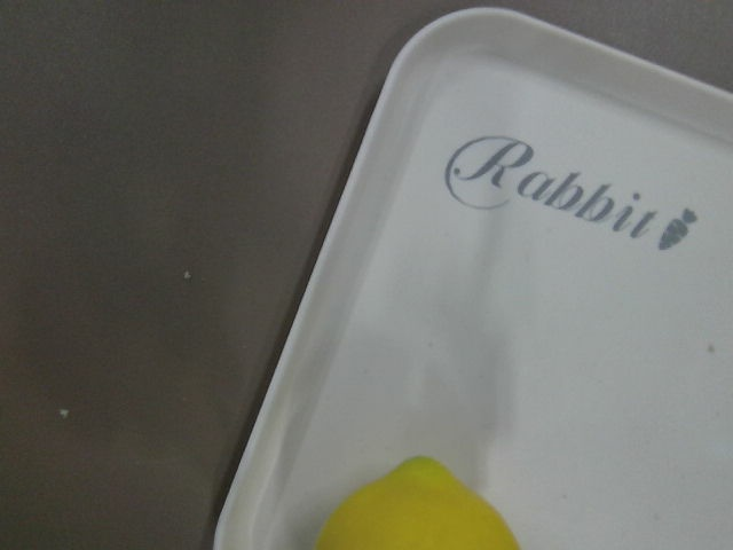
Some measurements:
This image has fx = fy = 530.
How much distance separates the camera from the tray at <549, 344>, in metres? Approximately 0.185 m
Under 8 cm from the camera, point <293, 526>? No
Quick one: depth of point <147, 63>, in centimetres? Approximately 18.6 cm
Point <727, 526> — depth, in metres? Approximately 0.182 m
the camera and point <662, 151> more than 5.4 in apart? Yes
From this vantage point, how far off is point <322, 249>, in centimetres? Approximately 18.5 cm
